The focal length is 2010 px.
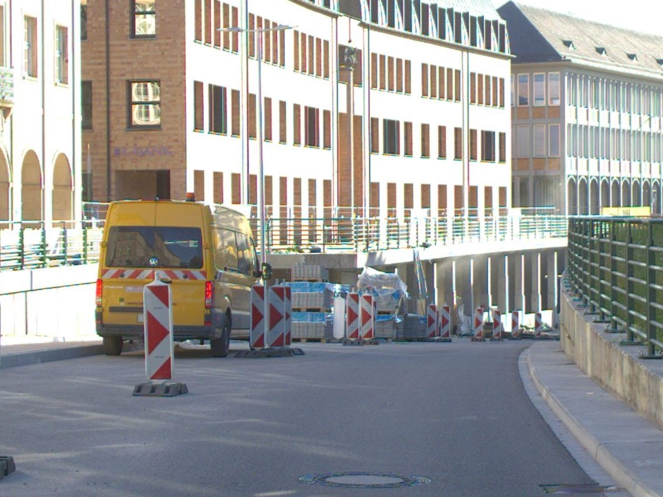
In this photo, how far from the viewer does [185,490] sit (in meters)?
12.4

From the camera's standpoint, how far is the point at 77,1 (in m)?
70.4

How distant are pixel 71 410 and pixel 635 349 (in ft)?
17.8

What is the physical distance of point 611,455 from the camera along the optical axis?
14546mm

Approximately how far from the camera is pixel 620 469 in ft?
45.2

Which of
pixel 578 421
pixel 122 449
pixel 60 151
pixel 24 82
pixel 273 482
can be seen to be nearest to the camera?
pixel 273 482

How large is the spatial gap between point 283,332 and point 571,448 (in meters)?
17.5

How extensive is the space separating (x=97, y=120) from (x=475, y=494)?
60.8 meters

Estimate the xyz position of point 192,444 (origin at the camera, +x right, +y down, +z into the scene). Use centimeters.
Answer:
(-107, 150, 1550)

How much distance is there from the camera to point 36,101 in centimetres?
6570

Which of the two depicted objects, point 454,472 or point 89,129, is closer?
point 454,472

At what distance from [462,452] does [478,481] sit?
2076 millimetres

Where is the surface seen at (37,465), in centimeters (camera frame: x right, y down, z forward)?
(-195, 143, 1332)

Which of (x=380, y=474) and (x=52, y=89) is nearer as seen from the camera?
(x=380, y=474)

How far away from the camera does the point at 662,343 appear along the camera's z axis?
1933cm

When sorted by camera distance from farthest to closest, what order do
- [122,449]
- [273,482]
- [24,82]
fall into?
[24,82]
[122,449]
[273,482]

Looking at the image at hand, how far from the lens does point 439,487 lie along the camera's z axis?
1261cm

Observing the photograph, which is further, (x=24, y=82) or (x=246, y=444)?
(x=24, y=82)

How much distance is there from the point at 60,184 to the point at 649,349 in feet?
167

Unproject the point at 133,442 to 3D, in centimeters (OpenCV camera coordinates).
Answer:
(-152, 148, 1543)

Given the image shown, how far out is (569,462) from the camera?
47.4ft

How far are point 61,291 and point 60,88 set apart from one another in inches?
692

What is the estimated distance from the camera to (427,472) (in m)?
13.6
